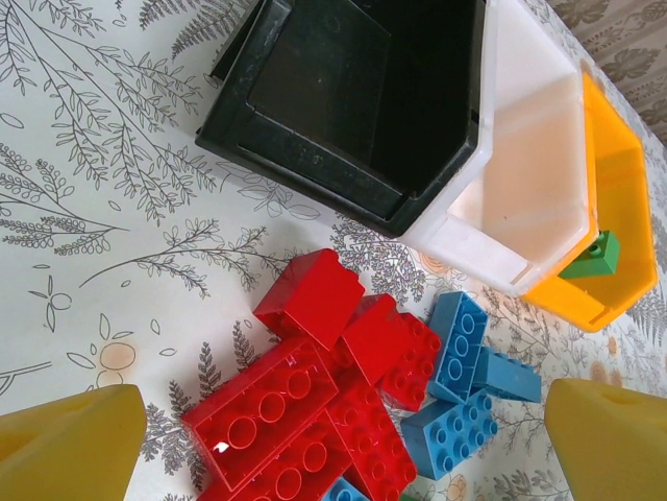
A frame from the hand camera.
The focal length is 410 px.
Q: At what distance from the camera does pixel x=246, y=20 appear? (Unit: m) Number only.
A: 0.170
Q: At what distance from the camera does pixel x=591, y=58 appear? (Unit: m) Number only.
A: 0.568
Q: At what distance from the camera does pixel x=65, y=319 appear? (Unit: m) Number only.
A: 0.156
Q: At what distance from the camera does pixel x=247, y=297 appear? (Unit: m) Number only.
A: 0.202
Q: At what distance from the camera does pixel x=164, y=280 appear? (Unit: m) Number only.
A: 0.180
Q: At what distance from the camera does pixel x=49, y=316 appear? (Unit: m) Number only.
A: 0.153
